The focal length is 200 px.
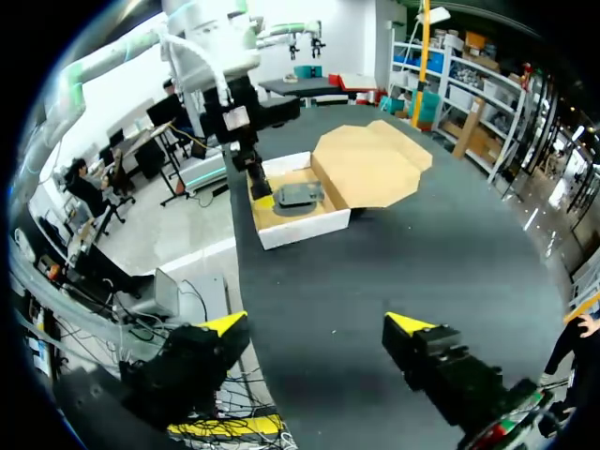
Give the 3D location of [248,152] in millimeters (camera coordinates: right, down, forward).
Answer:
(-77, -105, 209)

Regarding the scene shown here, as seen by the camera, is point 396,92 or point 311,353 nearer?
point 311,353

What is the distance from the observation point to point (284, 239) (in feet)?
0.98

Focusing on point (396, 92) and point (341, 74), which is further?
point (396, 92)

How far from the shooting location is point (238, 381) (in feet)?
2.26

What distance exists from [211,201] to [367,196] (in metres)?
1.61

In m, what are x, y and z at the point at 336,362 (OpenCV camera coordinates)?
(0.028, 0.150, 0.207)

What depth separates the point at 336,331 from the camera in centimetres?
23.1

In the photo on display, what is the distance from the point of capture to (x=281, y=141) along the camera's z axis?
1.780ft

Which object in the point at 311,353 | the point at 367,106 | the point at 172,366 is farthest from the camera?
the point at 367,106

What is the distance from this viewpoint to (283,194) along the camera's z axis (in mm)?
354

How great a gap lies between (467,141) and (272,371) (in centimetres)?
272.3

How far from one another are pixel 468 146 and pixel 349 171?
2624 millimetres

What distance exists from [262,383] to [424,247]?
35.09 inches

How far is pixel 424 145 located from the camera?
0.53 metres

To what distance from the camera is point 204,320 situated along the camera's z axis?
85.0 cm

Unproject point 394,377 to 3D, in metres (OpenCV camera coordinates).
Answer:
(0.101, 0.172, 0.187)

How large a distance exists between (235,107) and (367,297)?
0.29 meters

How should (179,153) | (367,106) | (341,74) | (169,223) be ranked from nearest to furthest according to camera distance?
(367,106) < (341,74) < (169,223) < (179,153)

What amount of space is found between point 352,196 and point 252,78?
3197mm

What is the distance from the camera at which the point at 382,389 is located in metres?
0.18

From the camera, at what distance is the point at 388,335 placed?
9.4cm

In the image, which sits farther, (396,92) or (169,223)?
(396,92)
